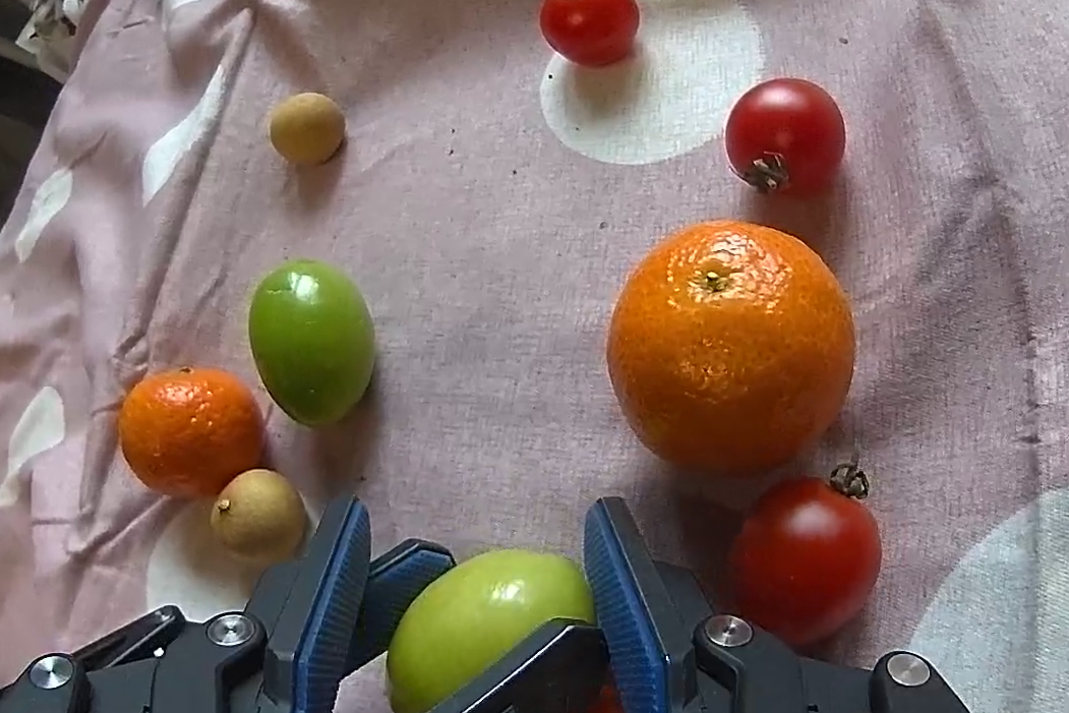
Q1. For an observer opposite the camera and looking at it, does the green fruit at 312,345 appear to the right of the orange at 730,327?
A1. yes

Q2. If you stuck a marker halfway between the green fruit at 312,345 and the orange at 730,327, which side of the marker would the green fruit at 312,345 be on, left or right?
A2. left

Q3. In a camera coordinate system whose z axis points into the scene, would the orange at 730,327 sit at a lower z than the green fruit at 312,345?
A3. yes

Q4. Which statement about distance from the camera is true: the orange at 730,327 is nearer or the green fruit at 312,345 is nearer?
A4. the orange is nearer

